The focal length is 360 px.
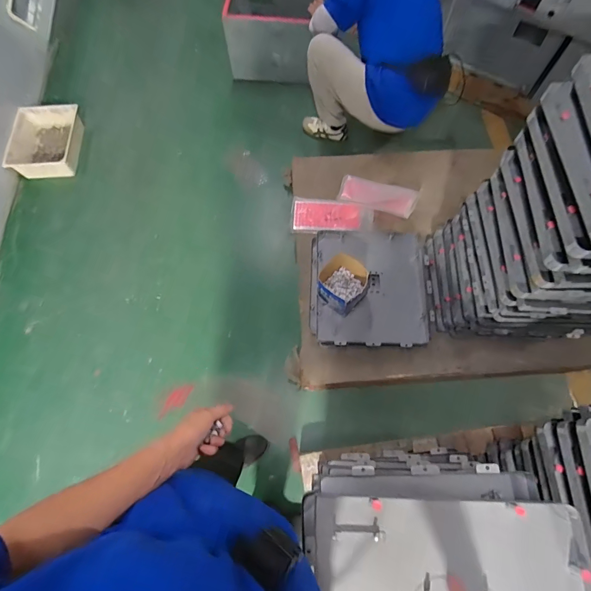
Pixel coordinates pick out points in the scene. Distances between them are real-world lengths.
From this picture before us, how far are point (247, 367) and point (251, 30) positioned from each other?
1543 mm

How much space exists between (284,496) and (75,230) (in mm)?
1379

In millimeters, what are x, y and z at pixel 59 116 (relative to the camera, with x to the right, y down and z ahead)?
(-1158, -880, 1770)

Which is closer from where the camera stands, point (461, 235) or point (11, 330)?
point (461, 235)

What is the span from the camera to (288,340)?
54.93 inches

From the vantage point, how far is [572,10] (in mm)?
1340

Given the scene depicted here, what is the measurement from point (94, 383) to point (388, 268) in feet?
3.85

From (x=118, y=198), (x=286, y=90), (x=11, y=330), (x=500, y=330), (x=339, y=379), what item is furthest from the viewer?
(x=286, y=90)

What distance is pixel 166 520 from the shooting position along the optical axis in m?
0.34

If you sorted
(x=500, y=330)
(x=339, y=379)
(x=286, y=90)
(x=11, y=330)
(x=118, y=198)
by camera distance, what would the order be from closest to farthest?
(x=500, y=330), (x=339, y=379), (x=11, y=330), (x=118, y=198), (x=286, y=90)

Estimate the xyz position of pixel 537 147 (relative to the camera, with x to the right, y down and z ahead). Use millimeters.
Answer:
(539, -329, 802)

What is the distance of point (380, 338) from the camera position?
1.19 meters

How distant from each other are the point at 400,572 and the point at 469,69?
1.97 metres

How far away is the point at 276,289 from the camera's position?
4.817 feet

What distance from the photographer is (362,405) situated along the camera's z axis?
1262 mm

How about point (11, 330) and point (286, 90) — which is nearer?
point (11, 330)

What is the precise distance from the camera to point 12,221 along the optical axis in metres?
1.59

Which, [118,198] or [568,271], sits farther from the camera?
[118,198]

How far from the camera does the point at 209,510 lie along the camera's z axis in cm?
38.2

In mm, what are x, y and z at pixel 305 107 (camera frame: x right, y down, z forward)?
(52, -939, 1796)

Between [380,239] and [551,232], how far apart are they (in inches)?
24.66

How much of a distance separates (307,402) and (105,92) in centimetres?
187.4

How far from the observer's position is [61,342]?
1.40 metres
